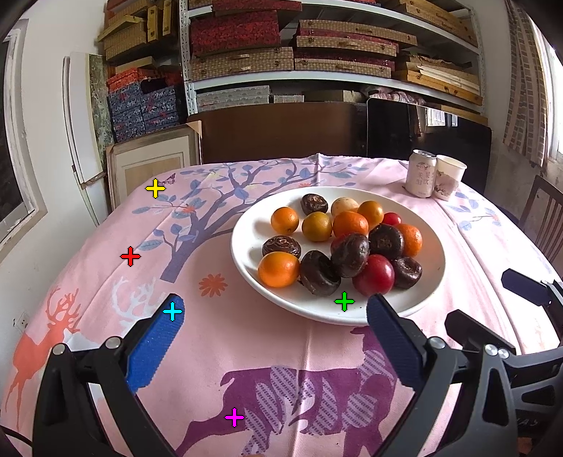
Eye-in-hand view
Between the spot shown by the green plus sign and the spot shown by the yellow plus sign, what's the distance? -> Approx. 19.4 in.
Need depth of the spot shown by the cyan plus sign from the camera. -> Approx. 3.7 in.
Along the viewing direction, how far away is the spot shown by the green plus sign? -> Approx. 7.7 in.
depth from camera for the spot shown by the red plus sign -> Approx. 10.6 in.
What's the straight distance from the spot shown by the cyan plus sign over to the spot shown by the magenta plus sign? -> Approx. 4.0 in.
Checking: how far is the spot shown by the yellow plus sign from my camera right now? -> Approx. 18.9 in.
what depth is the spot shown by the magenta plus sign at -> Approx. 4.6 in.
